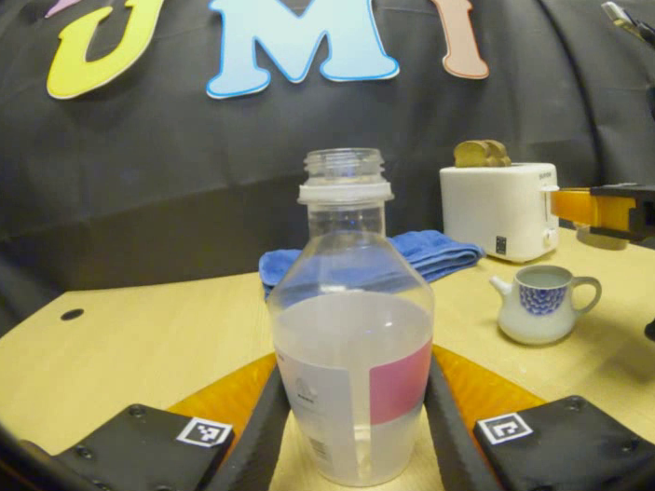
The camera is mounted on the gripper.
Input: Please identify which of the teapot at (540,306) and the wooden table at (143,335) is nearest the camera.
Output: teapot
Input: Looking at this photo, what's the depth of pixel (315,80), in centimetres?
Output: 46.7
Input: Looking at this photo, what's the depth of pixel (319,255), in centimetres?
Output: 10.0
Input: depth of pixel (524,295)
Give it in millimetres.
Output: 228
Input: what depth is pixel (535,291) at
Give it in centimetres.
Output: 22.1
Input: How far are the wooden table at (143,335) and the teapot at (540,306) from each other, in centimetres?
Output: 50.1
